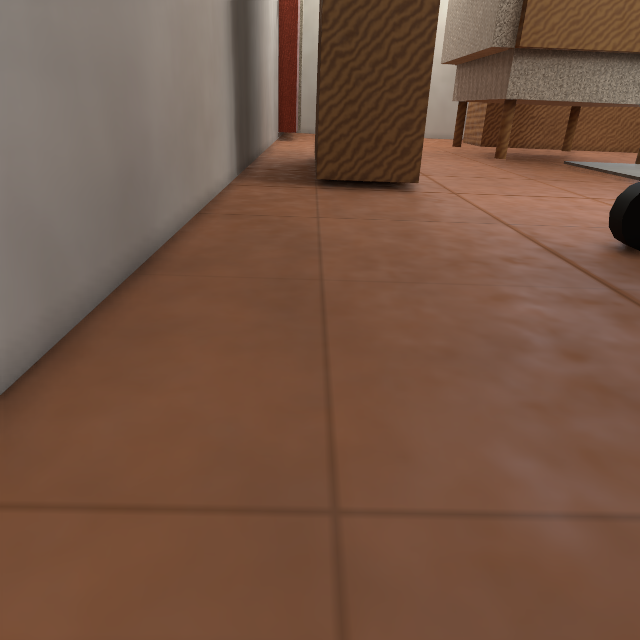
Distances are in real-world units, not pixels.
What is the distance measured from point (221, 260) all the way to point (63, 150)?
283 mm

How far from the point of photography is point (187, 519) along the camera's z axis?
0.27 metres

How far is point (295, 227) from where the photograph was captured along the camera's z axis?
915mm

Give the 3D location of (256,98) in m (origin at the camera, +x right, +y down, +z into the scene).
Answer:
(-0.264, -0.921, 1.992)

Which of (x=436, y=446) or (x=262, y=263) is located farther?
(x=262, y=263)

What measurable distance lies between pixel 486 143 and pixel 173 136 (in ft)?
10.34

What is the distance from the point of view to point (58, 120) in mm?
437

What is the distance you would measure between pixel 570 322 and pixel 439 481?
0.33 metres

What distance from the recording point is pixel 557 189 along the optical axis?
1.54 meters

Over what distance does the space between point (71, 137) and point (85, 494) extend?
1.141ft

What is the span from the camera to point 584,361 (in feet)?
1.49

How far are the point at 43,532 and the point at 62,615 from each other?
5.4 cm

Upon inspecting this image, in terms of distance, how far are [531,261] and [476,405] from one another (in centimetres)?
46.8

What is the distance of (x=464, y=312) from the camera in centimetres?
55.6

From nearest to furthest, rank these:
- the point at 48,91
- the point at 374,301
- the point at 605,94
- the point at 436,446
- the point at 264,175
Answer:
the point at 436,446 < the point at 48,91 < the point at 374,301 < the point at 264,175 < the point at 605,94

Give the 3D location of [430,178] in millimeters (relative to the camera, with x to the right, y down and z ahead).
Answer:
(386, -494, 1674)

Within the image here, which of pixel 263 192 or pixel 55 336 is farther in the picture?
pixel 263 192

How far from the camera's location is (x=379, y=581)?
0.769 ft

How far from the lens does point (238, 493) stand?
284 millimetres

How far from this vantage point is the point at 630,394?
40.4cm

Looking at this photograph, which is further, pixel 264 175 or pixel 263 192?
pixel 264 175

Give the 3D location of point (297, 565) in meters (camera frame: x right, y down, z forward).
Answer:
(-0.011, 0.123, 0.241)

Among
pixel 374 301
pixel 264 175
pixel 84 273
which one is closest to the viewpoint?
pixel 84 273
